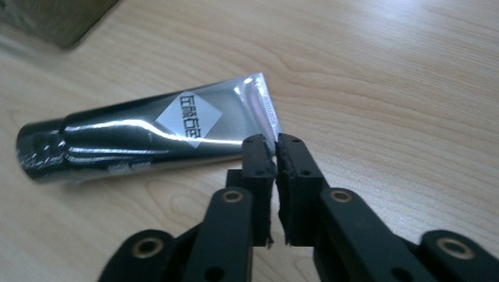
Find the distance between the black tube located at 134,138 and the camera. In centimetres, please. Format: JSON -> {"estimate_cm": 14.6}
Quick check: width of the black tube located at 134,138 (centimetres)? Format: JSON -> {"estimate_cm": 4.3}
